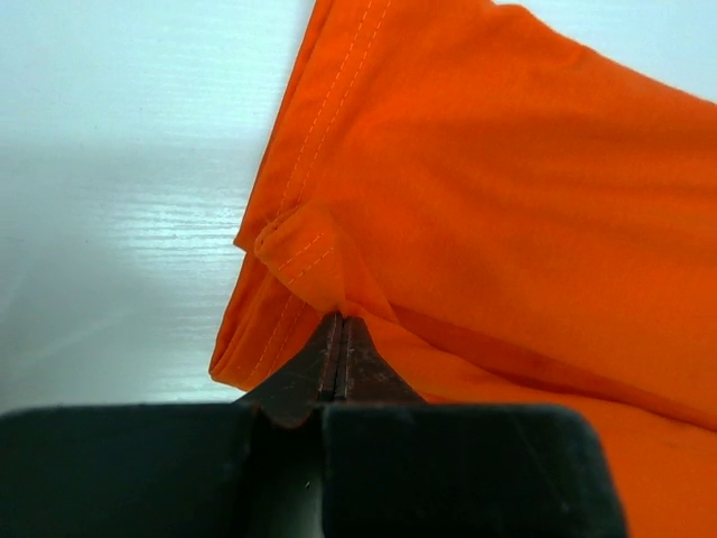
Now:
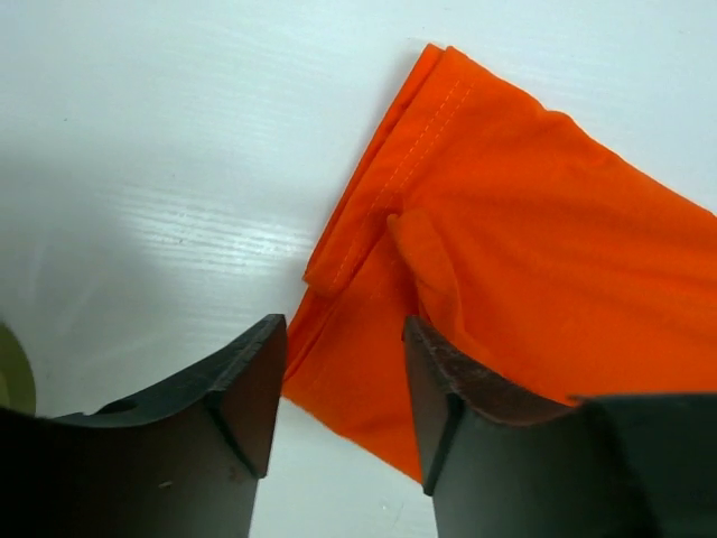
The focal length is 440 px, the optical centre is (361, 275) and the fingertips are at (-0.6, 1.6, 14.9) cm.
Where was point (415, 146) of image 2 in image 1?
[341, 70]
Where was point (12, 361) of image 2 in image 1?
out of view
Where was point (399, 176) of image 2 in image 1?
[328, 109]
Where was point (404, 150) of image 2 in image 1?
[330, 77]
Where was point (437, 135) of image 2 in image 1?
[365, 53]
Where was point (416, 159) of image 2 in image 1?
[345, 87]
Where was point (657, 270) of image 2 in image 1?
[652, 183]
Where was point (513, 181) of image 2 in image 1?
[466, 97]
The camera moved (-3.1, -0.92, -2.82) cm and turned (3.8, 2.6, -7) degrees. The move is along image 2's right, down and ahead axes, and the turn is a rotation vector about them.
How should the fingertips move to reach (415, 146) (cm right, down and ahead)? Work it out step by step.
In image 1: (341, 70)
Lens distortion: small
Corrected for the turn = (341, 70) rotated by (-3.8, -2.6, 7) degrees = (345, 102)
Parallax in x = 345 - 415 = -70 px
Pixels from centre = 345 - 361 = -16 px
Depth = (focal length · move right - pixels from centre · move ahead) / parallax = (440 · (-3.1) - (-16) · (-2.82)) / (-70) = (-1364 - 45.12) / (-70) = -1409.12 / (-70) = 20.1 cm
Right of the camera = (x - centre x) · depth / focal length = (415 - 361) · 20.1 / 440 = 2.5 cm
Down from the camera = (y - centre y) · depth / focal length = (146 - 275) · 20.1 / 440 = -5.9 cm
From the fingertips = (right, down, depth) - fingertips = (2.5, -5.9, 20.1) - (-0.6, 1.6, 14.9) = (3.1, -7.5, 5.2) cm
Is that point where the fingertips would close? no
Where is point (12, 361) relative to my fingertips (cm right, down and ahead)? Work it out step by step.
In image 1: out of view, so can't triangulate
Estimated depth ≈ 19.7 cm
Right of the camera ≈ -15.9 cm
Down from the camera ≈ 3.9 cm
From the fingertips = (right, down, depth) - fingertips = (-15.9, 3.9, 19.7) - (-0.6, 1.6, 14.9) = (-15.3, 2.3, 4.8) cm
Is that point where the fingertips would close? no
